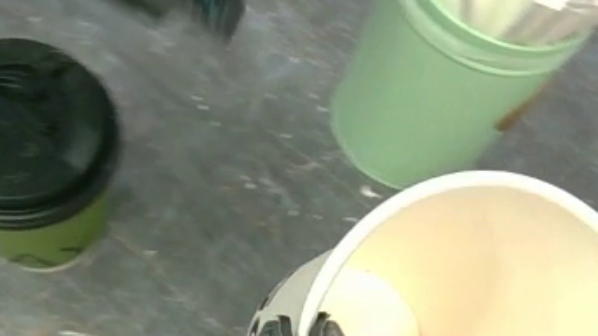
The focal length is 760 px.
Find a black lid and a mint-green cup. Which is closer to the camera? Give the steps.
Black lid: at (14, 131), depth: about 32.5 cm
Mint-green cup: at (441, 84), depth: about 38.4 cm
Depths: 32.5 < 38.4
Closer: black lid
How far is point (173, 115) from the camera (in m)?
0.474
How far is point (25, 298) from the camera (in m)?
0.416
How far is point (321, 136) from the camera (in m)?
0.490
